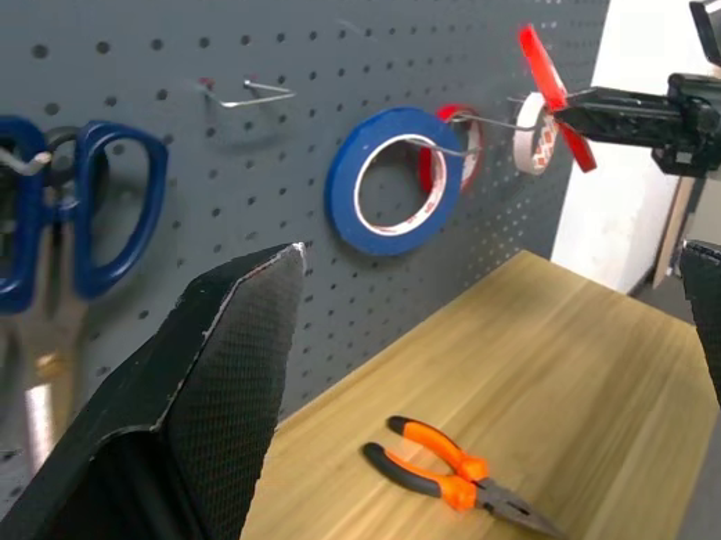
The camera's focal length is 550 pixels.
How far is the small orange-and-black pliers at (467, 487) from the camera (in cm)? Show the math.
Real span: about 4.1 cm
Opposite edges: (457, 509), (482, 459)
Apparent span = sqrt((482 - 457)^2 + (509 - 459)^2) = 56 px
Distance from the camera = focal length * real span / apparent span = 550 * 4.1 / 56 = 40.3 cm
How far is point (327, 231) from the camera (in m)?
0.406
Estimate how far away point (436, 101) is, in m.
0.461
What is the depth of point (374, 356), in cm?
51.9
